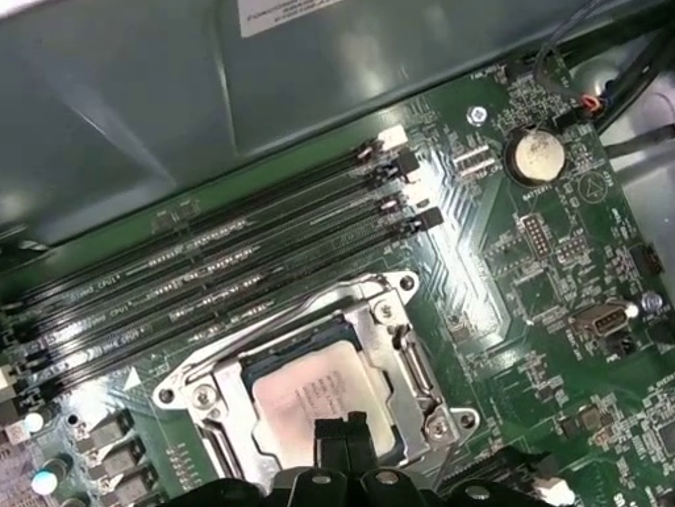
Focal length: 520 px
What's the range from the camera to point (x=378, y=96)?
Answer: About 18.7 cm.
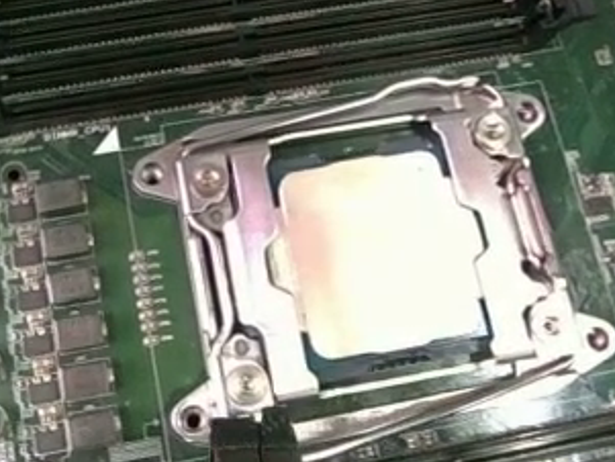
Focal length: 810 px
What's the range from the camera to point (x=370, y=385)?
Answer: About 18.2 cm.
